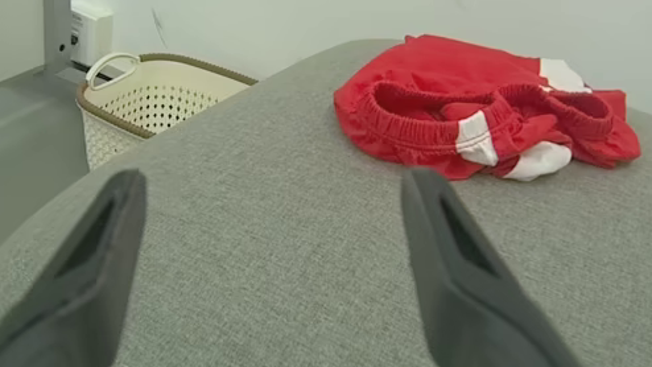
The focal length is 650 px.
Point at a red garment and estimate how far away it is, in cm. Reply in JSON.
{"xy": [461, 115], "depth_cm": 38.9}
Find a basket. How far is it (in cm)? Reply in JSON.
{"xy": [174, 86], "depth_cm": 96.0}
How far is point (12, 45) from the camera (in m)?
0.961
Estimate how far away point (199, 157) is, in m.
0.396
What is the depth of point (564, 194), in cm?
36.8
